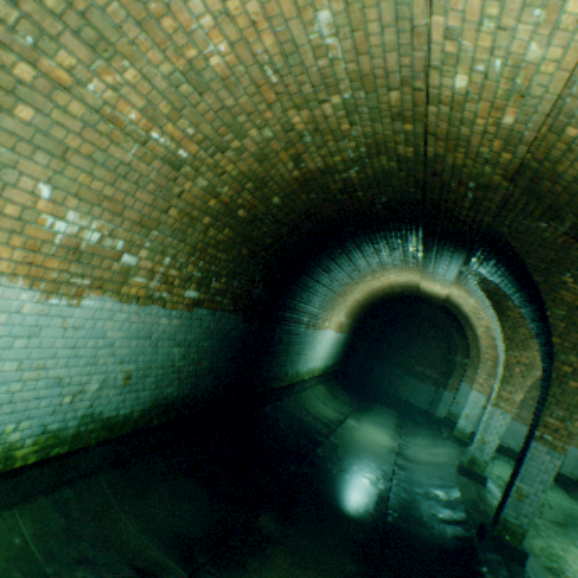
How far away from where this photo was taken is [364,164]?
6.28 m

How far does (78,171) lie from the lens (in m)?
3.47

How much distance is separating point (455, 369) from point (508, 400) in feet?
32.1

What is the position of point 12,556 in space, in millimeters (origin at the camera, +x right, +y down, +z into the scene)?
(-2107, 2031, 3875)

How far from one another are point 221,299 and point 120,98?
413 cm

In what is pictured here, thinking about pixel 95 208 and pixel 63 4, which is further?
pixel 95 208

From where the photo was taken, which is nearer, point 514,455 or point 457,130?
point 457,130

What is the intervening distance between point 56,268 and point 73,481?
239cm

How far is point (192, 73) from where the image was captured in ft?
11.6

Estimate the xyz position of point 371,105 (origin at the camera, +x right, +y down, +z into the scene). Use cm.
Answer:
(67, -158, 474)

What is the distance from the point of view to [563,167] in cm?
476

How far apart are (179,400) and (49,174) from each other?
464 centimetres

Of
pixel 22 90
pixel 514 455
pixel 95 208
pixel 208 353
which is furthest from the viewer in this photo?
pixel 514 455

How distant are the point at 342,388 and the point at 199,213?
17.5m

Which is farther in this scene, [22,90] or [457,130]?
[457,130]

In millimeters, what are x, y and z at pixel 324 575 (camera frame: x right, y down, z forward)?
(371, 3424, 6663)

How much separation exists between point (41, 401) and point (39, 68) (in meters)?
2.76

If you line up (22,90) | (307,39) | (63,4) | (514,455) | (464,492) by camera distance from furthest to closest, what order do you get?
(514,455) > (464,492) > (307,39) > (22,90) > (63,4)

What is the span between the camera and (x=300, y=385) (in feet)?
51.1

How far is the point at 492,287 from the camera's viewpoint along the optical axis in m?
12.6

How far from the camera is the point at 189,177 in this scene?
468 centimetres

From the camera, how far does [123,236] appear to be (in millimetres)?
4381

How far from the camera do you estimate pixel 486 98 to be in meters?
3.95
